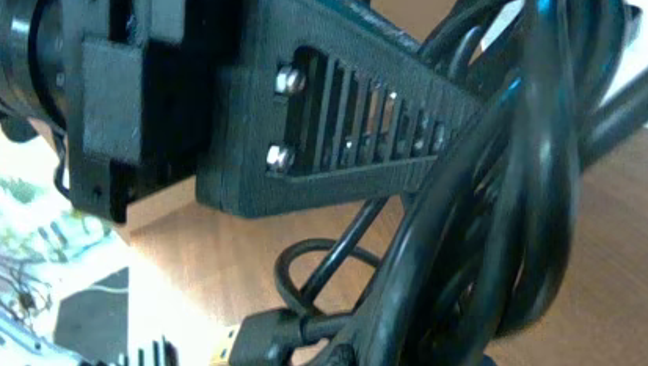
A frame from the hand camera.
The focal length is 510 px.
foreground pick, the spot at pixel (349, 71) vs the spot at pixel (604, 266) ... the spot at pixel (349, 71)
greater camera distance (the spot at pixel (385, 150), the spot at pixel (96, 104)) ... the spot at pixel (385, 150)
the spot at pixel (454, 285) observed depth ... 8.3 cm
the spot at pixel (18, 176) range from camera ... 244.9 cm
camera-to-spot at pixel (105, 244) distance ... 268.9 cm
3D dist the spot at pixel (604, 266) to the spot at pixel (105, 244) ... 257.4 cm
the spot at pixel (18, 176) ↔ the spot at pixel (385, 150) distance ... 269.4 cm
